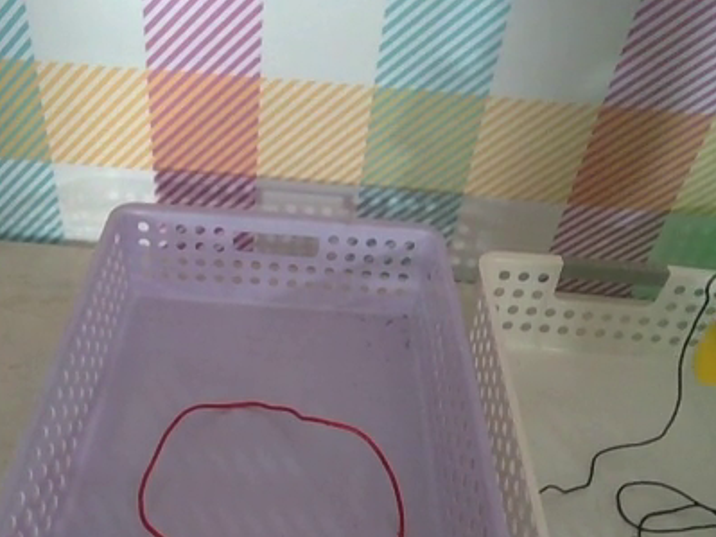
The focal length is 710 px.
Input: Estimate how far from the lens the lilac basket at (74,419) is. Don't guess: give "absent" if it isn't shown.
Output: 425 mm
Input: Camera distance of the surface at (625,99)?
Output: 571 mm
